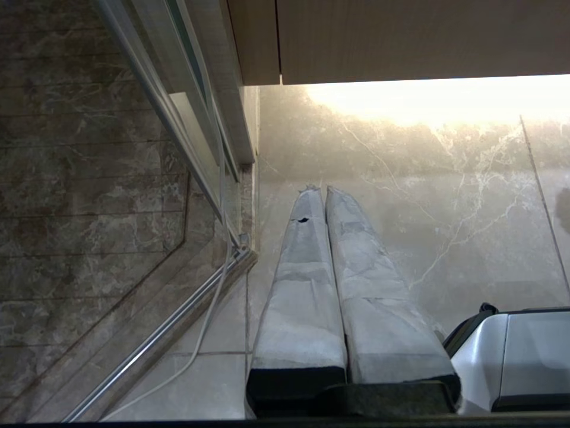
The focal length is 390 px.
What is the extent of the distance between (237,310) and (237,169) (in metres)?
0.25

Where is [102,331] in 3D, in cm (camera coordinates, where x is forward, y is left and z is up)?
(60.9, 29.3, -18.8)

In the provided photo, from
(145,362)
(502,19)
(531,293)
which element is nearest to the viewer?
(502,19)

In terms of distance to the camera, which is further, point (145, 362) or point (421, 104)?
point (421, 104)

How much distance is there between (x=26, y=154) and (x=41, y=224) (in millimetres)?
161

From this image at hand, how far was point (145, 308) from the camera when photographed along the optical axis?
62.4 cm

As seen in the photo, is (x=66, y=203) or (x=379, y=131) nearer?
(x=66, y=203)

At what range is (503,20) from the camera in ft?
1.60

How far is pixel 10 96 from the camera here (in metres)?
0.80

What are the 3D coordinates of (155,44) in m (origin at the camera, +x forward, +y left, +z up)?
(0.276, 0.093, 0.121)

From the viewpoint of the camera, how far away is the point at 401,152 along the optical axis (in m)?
0.77

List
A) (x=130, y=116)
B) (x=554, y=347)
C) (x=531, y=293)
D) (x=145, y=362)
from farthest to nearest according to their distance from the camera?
1. (x=130, y=116)
2. (x=531, y=293)
3. (x=145, y=362)
4. (x=554, y=347)

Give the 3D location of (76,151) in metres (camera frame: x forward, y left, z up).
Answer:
(0.747, 0.407, 0.121)

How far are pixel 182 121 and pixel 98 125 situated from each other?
537mm

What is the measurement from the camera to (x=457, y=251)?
2.306 ft

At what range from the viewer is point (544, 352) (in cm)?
39.8

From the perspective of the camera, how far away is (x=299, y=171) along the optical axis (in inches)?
29.87

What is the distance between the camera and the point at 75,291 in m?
0.63

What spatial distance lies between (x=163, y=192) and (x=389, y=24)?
47.1 centimetres

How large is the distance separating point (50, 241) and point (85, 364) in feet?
0.74

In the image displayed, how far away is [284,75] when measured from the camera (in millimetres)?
570

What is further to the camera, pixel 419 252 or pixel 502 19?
pixel 419 252

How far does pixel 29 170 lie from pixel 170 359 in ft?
1.48
